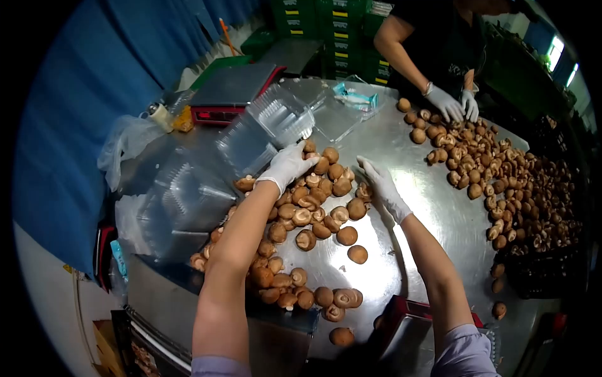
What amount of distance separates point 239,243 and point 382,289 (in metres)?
0.37

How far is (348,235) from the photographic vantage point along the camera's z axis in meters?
0.43

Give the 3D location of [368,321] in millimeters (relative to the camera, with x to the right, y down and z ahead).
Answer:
(166, 328, 377)

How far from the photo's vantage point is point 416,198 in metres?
0.47

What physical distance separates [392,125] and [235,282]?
2.022 ft

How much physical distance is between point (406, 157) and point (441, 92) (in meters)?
0.28

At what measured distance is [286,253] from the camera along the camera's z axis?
467mm

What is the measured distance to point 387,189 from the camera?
1.288 feet

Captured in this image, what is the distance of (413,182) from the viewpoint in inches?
19.04

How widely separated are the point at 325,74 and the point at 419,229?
1.60 metres

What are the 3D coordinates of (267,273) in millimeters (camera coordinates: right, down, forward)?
(-74, 184, 390)

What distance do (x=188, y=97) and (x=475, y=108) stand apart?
1124 millimetres

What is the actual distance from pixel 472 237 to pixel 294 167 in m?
0.55

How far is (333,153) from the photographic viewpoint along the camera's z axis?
518 mm

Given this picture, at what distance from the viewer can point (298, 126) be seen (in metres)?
0.49

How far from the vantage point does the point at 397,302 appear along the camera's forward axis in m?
0.36

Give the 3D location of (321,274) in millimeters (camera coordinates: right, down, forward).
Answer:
(50, 209, 442)

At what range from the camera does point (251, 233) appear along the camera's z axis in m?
0.28
